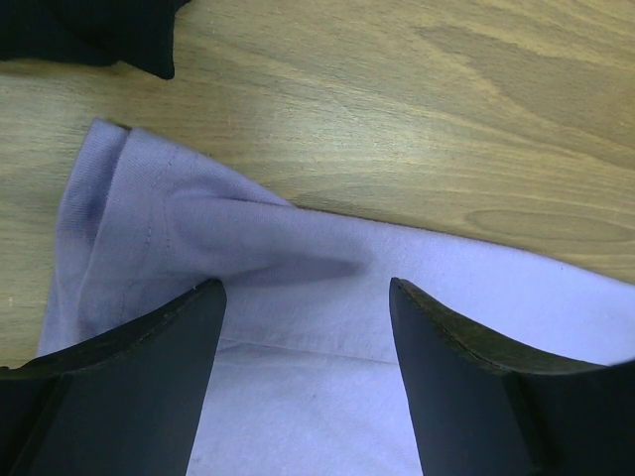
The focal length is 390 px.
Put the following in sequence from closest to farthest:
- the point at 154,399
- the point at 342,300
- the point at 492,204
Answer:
the point at 154,399 → the point at 342,300 → the point at 492,204

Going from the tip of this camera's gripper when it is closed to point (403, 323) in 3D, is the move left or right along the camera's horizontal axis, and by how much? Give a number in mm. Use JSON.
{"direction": "right", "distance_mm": 33}

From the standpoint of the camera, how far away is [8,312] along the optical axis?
129mm

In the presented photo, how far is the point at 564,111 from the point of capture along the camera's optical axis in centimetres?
19.4

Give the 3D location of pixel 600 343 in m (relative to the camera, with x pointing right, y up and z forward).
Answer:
(0.188, -0.067, 0.258)

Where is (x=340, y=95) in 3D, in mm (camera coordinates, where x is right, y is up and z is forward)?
(8, 57, 149)

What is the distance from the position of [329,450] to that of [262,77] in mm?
182

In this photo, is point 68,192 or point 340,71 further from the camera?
point 340,71

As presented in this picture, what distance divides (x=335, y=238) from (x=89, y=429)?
0.113m

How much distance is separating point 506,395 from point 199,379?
9.3 cm

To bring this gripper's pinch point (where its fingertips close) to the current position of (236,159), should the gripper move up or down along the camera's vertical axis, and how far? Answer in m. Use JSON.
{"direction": "up", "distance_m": 0.047}

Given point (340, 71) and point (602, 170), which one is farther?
point (602, 170)

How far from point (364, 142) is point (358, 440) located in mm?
155

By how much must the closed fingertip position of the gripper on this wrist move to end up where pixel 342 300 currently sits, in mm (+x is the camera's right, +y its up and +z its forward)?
(16, -9, 25)

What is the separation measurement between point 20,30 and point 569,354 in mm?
304

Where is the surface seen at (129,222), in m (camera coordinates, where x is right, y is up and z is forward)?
(-0.065, 0.007, 0.131)

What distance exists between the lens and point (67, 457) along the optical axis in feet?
0.205

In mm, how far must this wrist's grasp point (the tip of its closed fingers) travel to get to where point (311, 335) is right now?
35

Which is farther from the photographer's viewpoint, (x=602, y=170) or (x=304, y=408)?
(x=602, y=170)

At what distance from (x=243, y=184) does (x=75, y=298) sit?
0.231 feet

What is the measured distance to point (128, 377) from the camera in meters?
0.076

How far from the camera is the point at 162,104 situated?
0.128 meters

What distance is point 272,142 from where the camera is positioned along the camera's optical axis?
0.145 m

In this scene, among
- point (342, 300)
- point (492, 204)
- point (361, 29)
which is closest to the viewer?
point (361, 29)

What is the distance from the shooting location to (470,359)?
7.3 cm

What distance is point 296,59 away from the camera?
139 millimetres

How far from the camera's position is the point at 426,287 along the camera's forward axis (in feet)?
0.620
